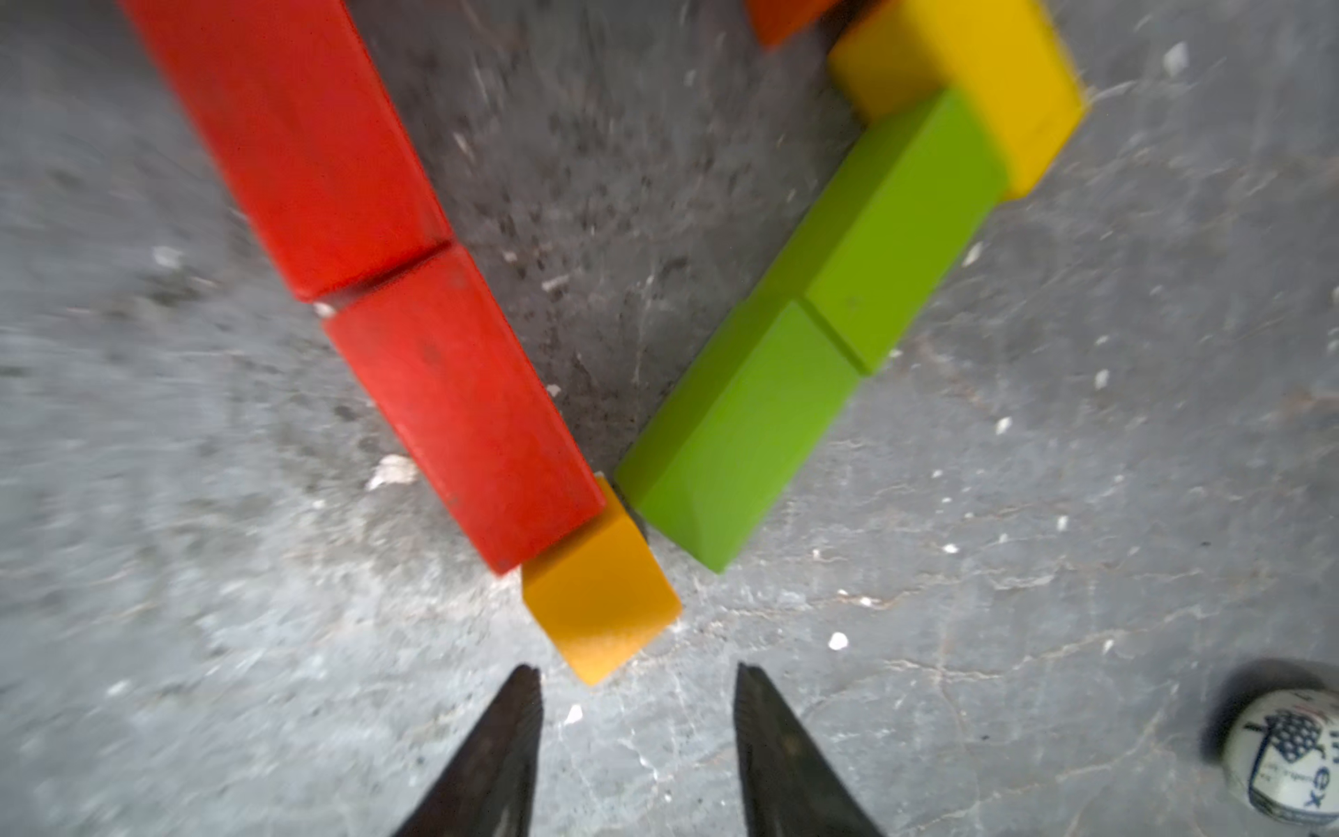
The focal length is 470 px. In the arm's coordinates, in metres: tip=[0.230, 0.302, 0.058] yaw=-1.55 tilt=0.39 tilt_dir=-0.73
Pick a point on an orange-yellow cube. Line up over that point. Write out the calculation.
Orange-yellow cube: at (601, 587)
Where the gripper would land: (633, 632)
Gap right in the image ≈ -0.008 m
Gap up in the image ≈ 0.012 m
Image right, in the arm's axes = (cos(yaw), sin(yaw)) = (cos(-1.55), sin(-1.55)) = (0.021, -1.000)
Image up, in the arm's axes = (-sin(yaw), cos(yaw)) = (1.000, 0.021)
Move = gap right * image right + gap up * image up = -0.008 * (0.021, -1.000) + 0.012 * (1.000, 0.021) = (0.012, 0.008) m
Target = tip + move = (0.230, 0.302) + (0.012, 0.008) = (0.242, 0.310) m
Distance to move = sqrt(0.012^2 + 0.008^2) = 0.014 m
Lined up already (within 0.02 m)? 0.014 < 0.02, so yes
